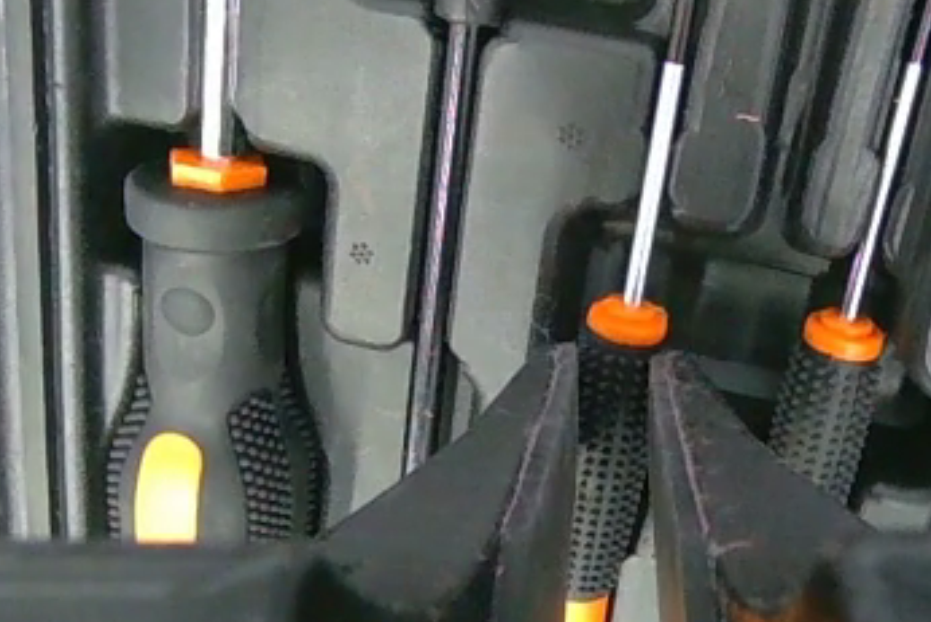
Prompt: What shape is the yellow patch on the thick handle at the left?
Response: An elongated, rounded oval

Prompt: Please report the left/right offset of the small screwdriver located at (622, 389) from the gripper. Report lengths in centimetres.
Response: Looks like 0.2cm to the right.

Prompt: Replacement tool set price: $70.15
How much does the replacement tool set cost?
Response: $70.15

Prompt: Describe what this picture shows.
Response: A dark gripper's two fingers reach around the black, textured handle of a screwdriver in a moulded grey tool case, with other orange-collared screwdrivers on either side.

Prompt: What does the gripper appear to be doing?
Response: Grasping or placing a screwdriver

